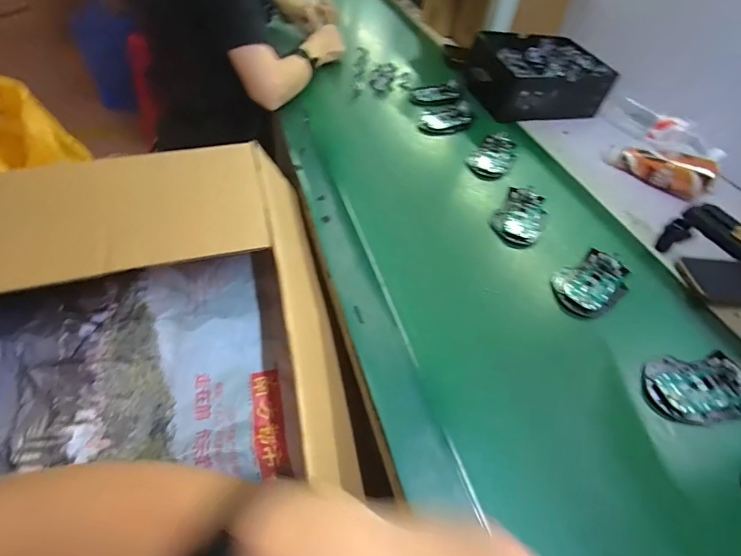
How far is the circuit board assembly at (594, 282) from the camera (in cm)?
50.0
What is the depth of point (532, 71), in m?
0.762
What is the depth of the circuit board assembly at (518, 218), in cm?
57.2
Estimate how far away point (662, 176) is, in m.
0.636
